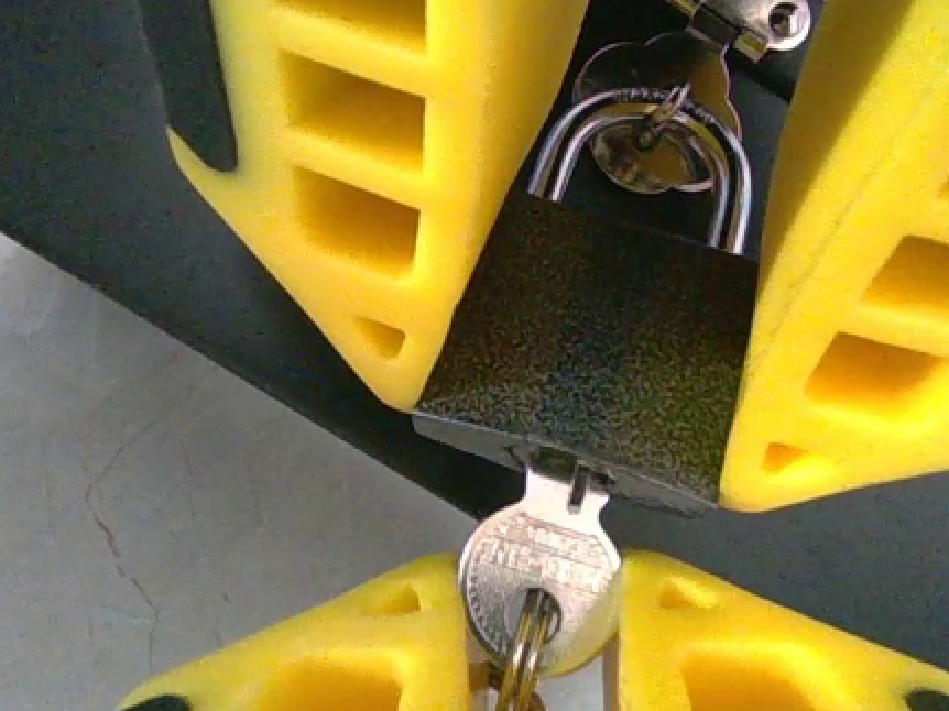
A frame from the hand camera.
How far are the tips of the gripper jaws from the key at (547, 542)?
approx. 7 millimeters
